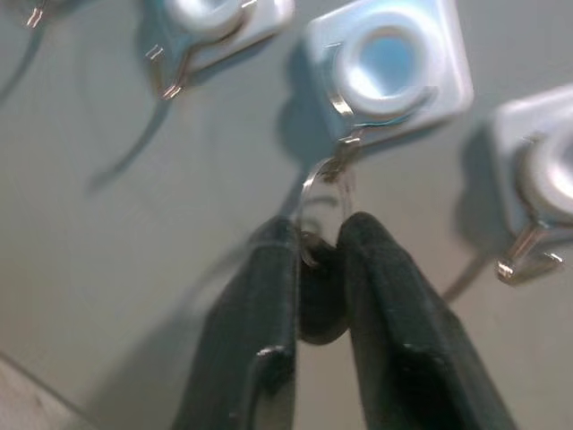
Guess how far pixel (564, 71) is from the lens.
Options: 91 mm | 138 mm | 210 mm
-> 91 mm
In this picture, how far from the camera is pixel (537, 255)?
Options: 29 mm | 97 mm | 53 mm | 16 mm
-> 97 mm
Find the depth of pixel (508, 201).
Options: 194 mm | 97 mm
-> 97 mm
What's the camera depth reading for pixel (471, 176)?
Options: 63 mm | 40 mm | 157 mm | 99 mm
-> 99 mm
How far away from the viewer does pixel (551, 43) sit?
Options: 165 mm | 542 mm | 91 mm | 299 mm
-> 91 mm
Distance to pixel (91, 401) exceeds distance to pixel (500, 298) by how much?
Options: 54 mm | 30 mm
-> 54 mm
